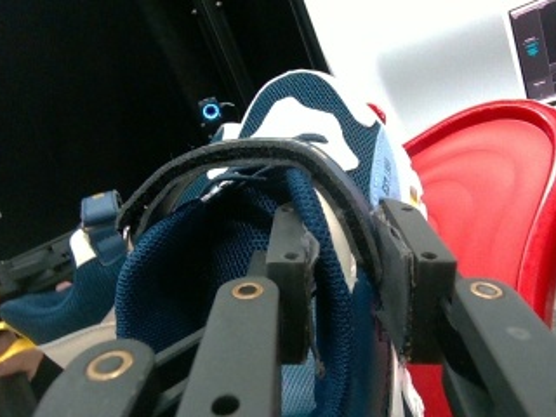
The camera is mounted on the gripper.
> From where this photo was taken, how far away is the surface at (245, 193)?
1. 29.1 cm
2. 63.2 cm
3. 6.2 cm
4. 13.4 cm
4
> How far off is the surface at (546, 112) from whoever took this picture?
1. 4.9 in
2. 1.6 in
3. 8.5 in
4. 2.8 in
3
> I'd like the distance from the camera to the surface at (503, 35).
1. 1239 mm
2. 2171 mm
1
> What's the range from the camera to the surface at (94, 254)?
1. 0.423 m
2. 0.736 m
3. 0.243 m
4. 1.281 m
3
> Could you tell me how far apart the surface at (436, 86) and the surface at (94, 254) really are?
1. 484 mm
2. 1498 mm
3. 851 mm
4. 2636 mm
2
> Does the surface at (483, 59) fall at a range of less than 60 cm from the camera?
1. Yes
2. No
2
